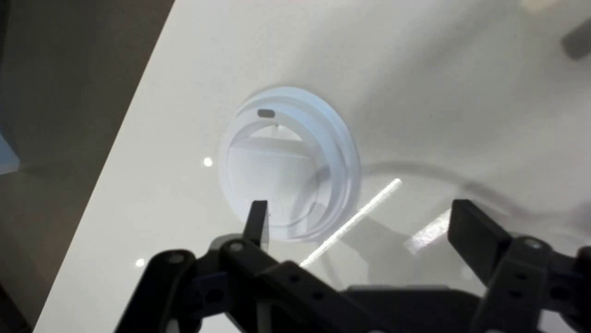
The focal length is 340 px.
<question>Farther one, pixel column 287, row 212 or pixel column 196, row 176?</question>
<answer>Pixel column 196, row 176.</answer>
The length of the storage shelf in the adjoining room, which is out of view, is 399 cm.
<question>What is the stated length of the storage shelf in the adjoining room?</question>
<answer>399 cm</answer>
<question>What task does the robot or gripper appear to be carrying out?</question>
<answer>The gripper appears to be positioned to pick up a white plastic lid from the table.</answer>
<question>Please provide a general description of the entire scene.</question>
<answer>A round white plastic lid with a small opening near its rim lies on a glossy white surface. The black jaws of a gripper extend into view from the bottom of the photo, and bright reflections and soft shadows appear on the surface. A darker floor is visible beyond the table's edge on the left.</answer>
<question>From the camera's point of view, is the coffee cup lid located at column 288, row 169 more than 12 in away? Yes or no?</question>
<answer>No.</answer>
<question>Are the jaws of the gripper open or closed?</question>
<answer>Open, with a wide gap</answer>
